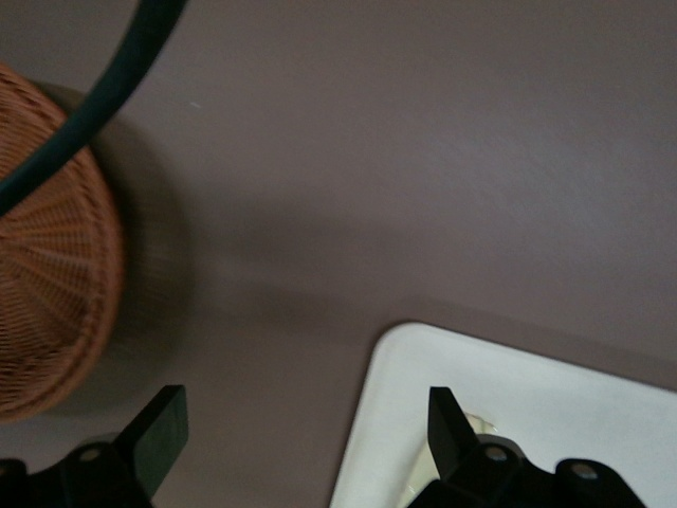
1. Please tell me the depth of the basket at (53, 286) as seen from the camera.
Roughly 348 mm.
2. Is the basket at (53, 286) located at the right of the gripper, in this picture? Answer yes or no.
no
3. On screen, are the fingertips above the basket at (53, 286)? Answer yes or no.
No.
